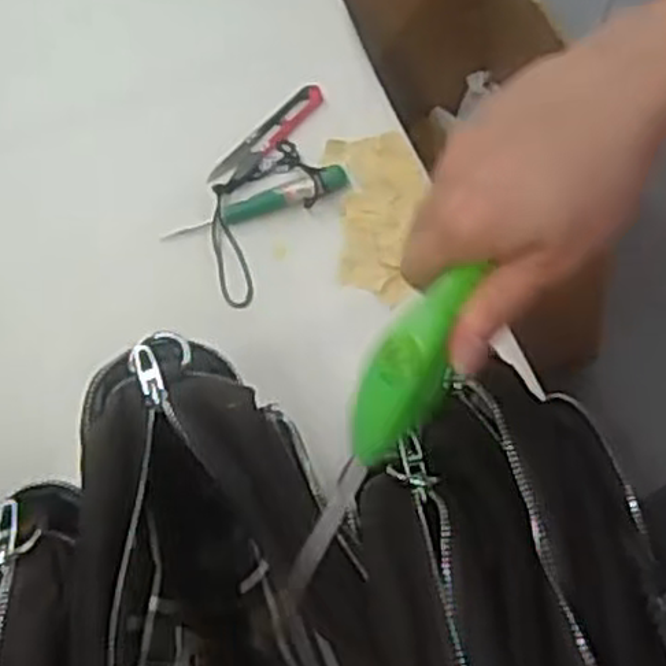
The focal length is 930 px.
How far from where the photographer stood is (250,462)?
41.5 centimetres

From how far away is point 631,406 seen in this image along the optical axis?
5.249 feet

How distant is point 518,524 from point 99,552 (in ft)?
0.572

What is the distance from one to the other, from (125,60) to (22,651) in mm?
544

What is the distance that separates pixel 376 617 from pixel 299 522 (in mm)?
54

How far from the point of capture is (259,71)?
0.756 meters

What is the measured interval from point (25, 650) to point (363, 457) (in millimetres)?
146

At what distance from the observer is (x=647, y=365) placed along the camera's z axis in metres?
1.600

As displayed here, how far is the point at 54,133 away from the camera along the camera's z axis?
2.613 ft

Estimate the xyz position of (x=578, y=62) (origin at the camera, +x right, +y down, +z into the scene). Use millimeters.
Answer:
(91, -100, 324)

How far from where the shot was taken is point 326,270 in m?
0.623

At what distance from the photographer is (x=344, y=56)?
73.4 centimetres

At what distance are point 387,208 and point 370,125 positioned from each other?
9.3 centimetres

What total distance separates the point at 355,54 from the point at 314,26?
50 millimetres

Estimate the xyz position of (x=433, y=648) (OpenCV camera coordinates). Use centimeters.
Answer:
(4.0, 11.8, 35.7)

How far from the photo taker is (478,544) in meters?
0.376

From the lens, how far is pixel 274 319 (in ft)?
2.025

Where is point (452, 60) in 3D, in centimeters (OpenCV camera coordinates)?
(19.1, -42.6, 140.6)
